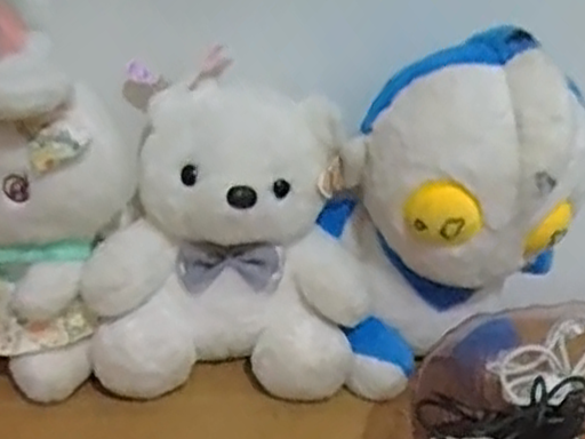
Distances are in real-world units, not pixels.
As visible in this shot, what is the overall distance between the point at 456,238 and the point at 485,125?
70mm

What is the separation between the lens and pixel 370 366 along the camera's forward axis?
56.6cm

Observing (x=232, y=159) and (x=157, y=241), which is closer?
(x=232, y=159)

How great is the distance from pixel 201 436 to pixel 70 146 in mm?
199

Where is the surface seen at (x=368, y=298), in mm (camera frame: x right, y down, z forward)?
(51, 53, 557)

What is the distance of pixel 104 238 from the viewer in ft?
1.769

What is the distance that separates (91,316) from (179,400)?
8.3cm

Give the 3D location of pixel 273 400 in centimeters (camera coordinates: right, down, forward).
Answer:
(-1.3, 12.3, 56.6)

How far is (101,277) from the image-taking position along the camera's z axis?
50.4 centimetres

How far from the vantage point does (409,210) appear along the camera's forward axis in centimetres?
50.4

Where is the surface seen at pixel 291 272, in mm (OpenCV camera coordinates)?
(0, 35, 555)

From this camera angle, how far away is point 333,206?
569 mm

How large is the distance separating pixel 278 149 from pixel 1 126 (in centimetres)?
16.1

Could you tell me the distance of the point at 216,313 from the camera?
0.554 m

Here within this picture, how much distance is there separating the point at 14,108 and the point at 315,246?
0.712 feet

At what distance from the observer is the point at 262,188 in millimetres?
509

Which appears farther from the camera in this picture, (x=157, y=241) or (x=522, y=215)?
(x=157, y=241)

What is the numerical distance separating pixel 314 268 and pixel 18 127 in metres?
0.210

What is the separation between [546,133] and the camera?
18.83 inches

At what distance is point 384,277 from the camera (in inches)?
22.28

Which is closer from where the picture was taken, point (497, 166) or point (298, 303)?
point (497, 166)
